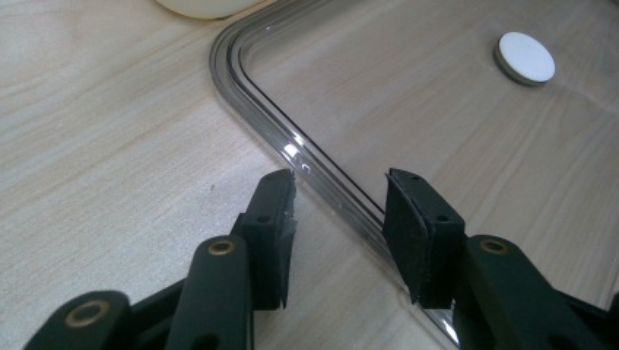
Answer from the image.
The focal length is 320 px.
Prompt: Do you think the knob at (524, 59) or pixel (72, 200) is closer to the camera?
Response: Pixel (72, 200).

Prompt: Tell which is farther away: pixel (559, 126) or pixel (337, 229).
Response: Pixel (559, 126).

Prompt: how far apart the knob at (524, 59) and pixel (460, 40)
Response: 3.7 cm.

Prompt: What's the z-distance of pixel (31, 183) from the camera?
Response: 10.1 cm.

